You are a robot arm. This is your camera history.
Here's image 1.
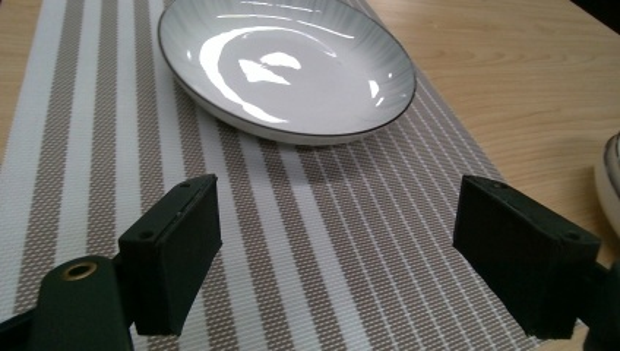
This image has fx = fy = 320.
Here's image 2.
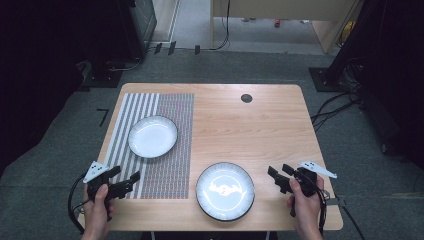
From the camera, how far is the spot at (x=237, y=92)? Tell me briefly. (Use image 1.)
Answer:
It's about 22.1 cm away.
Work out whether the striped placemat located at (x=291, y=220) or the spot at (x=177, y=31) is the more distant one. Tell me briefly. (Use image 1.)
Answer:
The spot at (x=177, y=31).
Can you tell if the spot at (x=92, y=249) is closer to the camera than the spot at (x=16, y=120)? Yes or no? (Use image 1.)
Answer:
yes
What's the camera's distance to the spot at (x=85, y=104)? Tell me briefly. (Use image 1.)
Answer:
Close to 18.5 cm.
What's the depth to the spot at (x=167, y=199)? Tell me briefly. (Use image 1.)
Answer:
Estimated at 7.8 cm.
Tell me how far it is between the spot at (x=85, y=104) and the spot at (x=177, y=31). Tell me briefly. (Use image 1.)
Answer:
Close to 7.5 cm.
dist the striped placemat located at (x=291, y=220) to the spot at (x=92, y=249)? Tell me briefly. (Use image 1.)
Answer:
Just about 9.3 cm.
